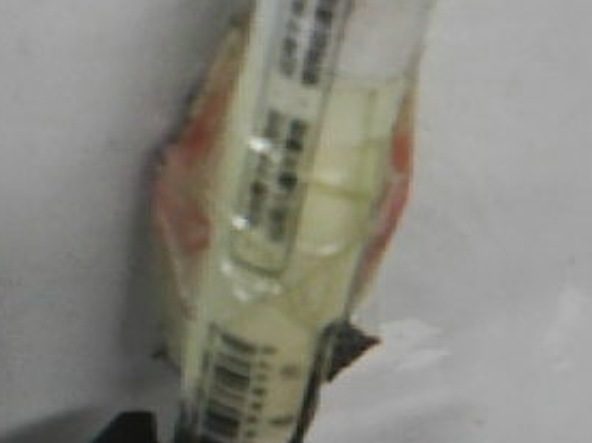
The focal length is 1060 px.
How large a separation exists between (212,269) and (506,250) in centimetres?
5.2

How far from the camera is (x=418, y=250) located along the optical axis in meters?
0.14

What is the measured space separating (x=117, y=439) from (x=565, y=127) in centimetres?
6.9

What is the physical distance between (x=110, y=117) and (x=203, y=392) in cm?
3.2

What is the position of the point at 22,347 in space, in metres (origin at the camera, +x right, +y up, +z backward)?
(-0.033, -0.015, -0.131)

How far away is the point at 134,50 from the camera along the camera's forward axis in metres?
0.11

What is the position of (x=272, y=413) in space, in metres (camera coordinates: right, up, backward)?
(-0.002, -0.020, -0.112)

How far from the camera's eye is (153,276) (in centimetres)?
12.8

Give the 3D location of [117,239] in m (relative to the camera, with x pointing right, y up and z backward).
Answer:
(-0.021, -0.002, -0.126)

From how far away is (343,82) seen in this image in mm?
95

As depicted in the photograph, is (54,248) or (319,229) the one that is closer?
(319,229)

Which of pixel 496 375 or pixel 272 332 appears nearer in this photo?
pixel 272 332

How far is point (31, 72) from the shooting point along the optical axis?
0.11 metres

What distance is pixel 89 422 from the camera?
0.14m

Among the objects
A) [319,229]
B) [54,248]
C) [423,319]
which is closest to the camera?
[319,229]

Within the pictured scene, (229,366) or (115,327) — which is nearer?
(229,366)

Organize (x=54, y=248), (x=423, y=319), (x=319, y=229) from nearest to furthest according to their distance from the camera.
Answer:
(x=319, y=229) → (x=54, y=248) → (x=423, y=319)

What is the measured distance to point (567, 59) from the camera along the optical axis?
0.427 feet

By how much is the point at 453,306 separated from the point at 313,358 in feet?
0.14

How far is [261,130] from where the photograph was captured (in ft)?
0.32

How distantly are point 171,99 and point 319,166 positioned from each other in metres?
0.03

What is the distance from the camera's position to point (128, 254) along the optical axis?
12.8 cm

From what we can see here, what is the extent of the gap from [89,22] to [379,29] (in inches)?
1.34
